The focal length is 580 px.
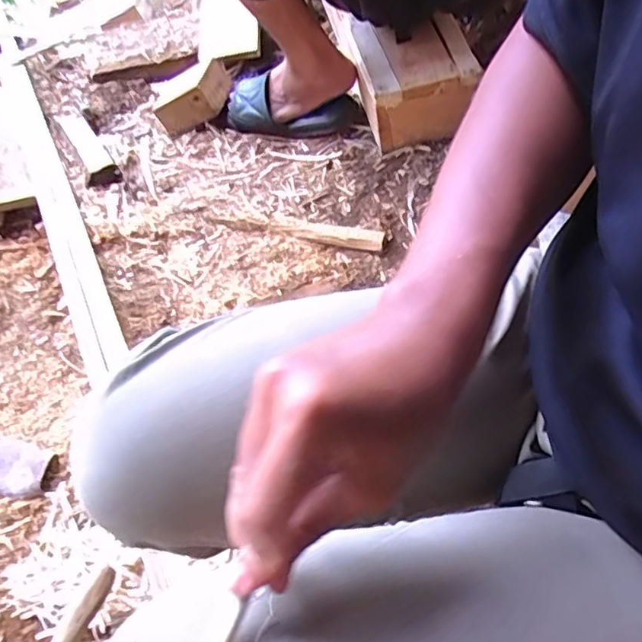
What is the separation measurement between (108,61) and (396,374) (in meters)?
1.14

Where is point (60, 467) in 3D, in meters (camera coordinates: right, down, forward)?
(-0.306, 0.174, 0.697)

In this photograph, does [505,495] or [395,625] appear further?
[505,495]

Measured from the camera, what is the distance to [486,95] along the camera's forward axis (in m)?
0.37

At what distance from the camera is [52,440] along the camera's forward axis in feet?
2.35

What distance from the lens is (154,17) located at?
1.33 meters

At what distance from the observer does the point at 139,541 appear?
37.3 cm

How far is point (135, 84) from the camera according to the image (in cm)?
116.6

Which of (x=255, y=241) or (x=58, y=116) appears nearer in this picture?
(x=255, y=241)

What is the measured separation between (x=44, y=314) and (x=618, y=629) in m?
0.78

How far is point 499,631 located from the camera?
24.5 cm

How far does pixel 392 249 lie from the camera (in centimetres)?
87.8

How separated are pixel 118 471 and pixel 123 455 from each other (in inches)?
0.41

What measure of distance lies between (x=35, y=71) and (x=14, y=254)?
1.707 ft

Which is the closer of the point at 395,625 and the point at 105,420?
the point at 395,625

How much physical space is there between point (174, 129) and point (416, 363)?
2.995 feet

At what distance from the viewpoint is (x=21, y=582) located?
0.63m

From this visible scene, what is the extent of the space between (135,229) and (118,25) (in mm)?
496

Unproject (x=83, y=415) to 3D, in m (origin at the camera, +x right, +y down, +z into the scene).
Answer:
(-0.151, 0.061, 0.380)

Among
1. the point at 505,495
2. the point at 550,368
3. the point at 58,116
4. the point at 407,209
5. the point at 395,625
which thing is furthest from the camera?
the point at 58,116

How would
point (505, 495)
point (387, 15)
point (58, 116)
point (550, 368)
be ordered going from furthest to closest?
point (58, 116) > point (387, 15) > point (505, 495) > point (550, 368)

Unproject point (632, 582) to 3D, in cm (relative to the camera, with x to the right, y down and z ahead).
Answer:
(16.6, 14.0, 28.9)

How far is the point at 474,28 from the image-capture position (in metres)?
1.04
